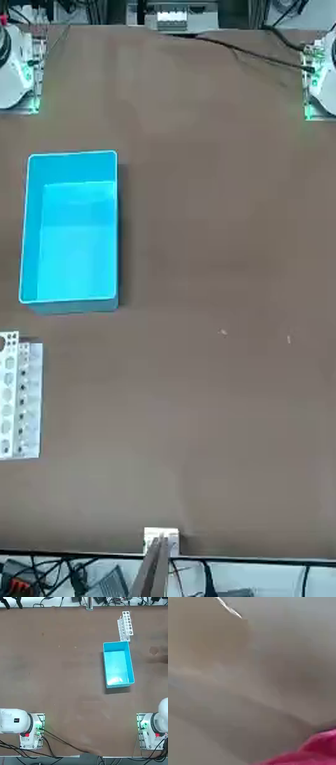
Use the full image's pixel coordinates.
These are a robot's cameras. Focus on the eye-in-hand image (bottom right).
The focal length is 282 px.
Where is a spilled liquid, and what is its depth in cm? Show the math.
Position in the image: (201, 624)
Edge pixels: (170, 662), (223, 600)
Apparent size = sqrt((223 - 170)**2 + (662 - 600)**2) = 82 px
Real size ~ 8.0 cm
Distance from the camera = focal length * real size / apparent size = 282 * 8.0 / 82 = 27.5 cm
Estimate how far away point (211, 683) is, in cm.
28.5
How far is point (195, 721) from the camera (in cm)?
30.6
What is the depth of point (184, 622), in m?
0.265
